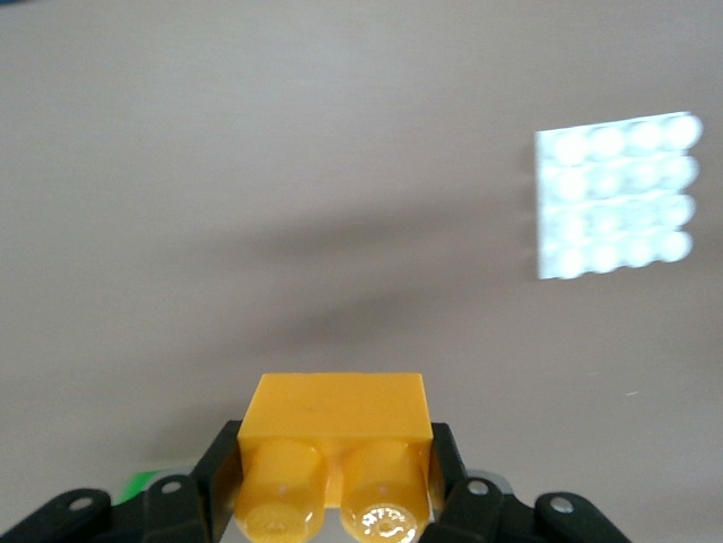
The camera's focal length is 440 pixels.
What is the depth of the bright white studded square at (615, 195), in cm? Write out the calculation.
Actual span ≈ 13.4 cm
Edges: (537, 197), (684, 194)
Apparent span = √((684 - 537)² + (197 - 194)²) = 147 px
Depth = focal length · actual span / apparent span = 440 · 13.4 / 147 = 40.1 cm
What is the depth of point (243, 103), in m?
0.331
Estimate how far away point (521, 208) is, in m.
0.379
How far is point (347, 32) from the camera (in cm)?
32.5
